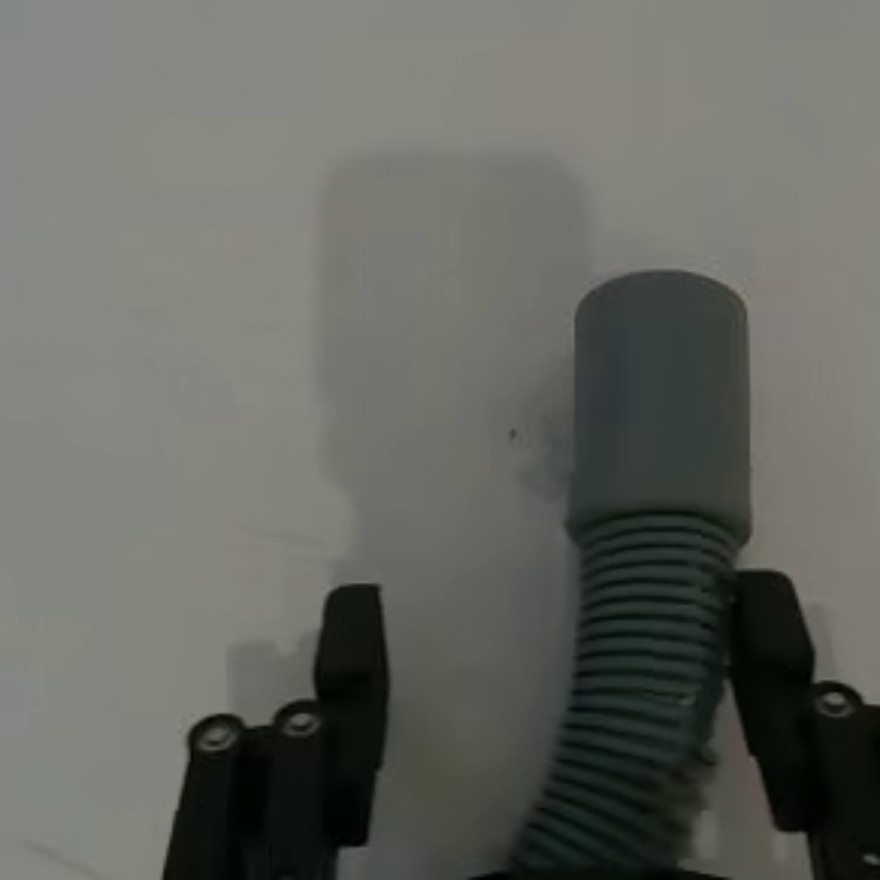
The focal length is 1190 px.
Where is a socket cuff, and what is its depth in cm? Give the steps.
Pixel: (660, 409)
Opposite edges: (660, 509), (669, 270)
Size in pixels = √((669 − 660)² + (509 − 270)²) = 239 px
True size ≈ 3.6 cm
Depth = focal length × true size / size in pixels = 1190 × 3.6 / 239 = 17.9 cm
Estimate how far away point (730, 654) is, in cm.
16.0
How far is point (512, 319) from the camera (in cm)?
19.8
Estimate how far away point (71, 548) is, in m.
0.18
